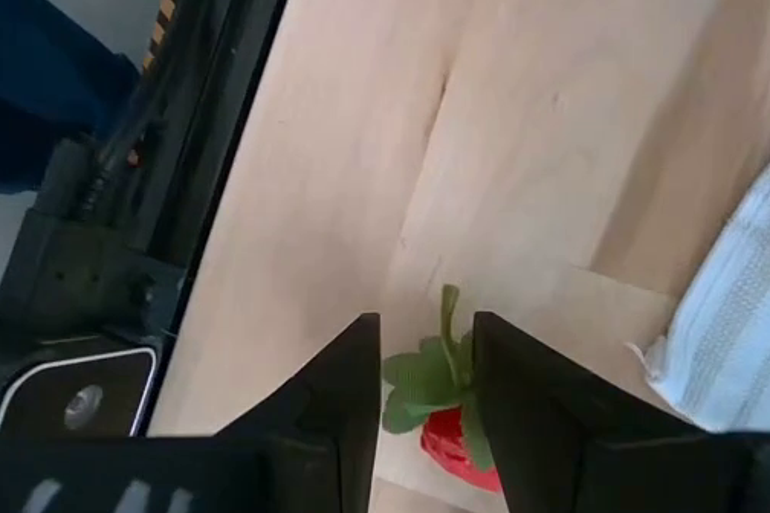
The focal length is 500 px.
fingertip-to-strawberry @ <454, 431> lateral offset (centimeters; count right as positive) = 0.5
required vertical fingertip shift to the strawberry @ <454, 431>, wrist frame (centimeters; positive means up) = -2.2
